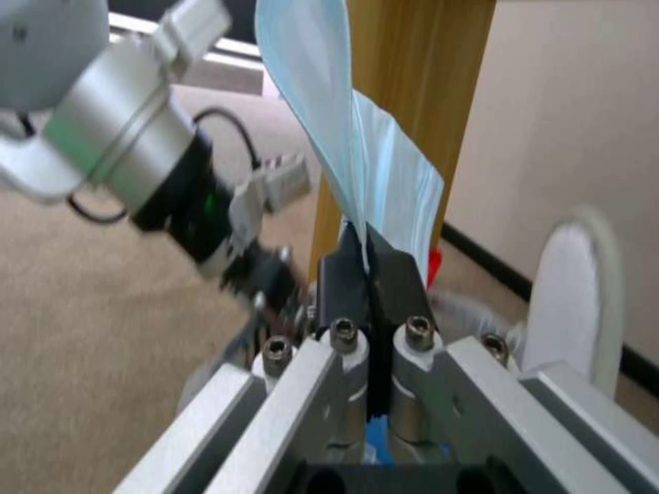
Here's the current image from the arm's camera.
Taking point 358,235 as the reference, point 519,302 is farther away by 0.979 m.
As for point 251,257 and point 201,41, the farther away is point 251,257.
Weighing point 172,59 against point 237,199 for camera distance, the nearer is point 172,59.
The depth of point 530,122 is 1.070 m.
